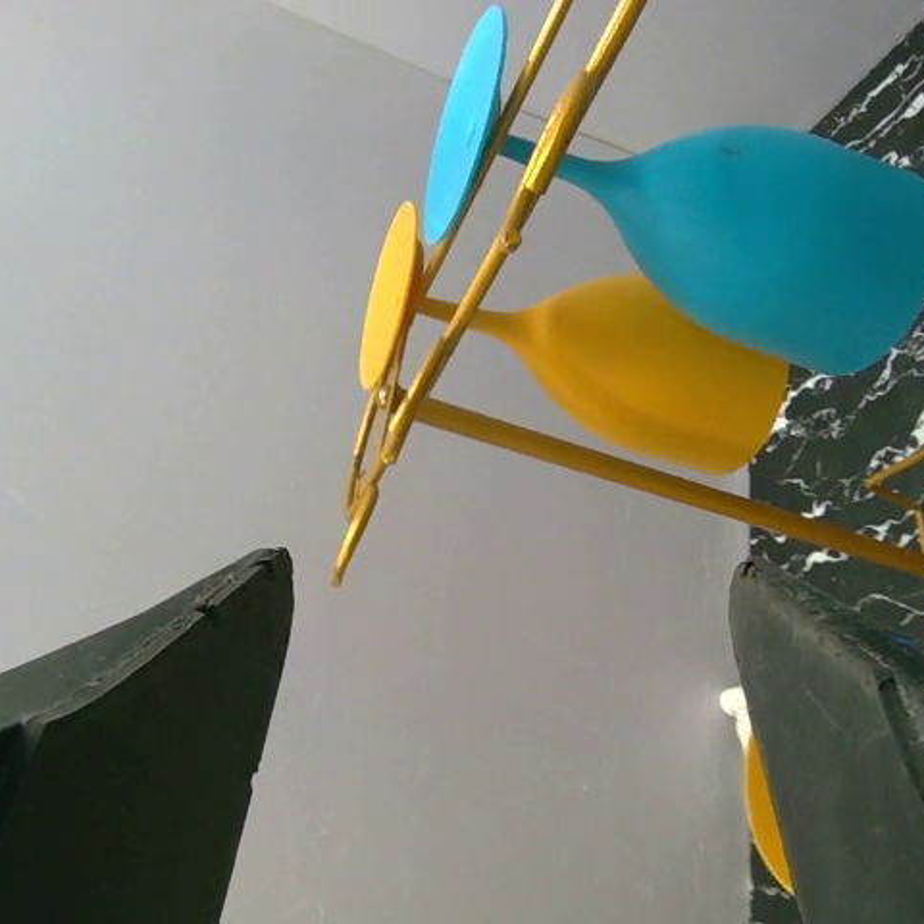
**If the gripper were to line up with the gold rack @ (x=645, y=478), would it shift left or right?**
I'm going with right.

**distance camera the gold rack @ (x=645, y=478)**
0.338 meters.

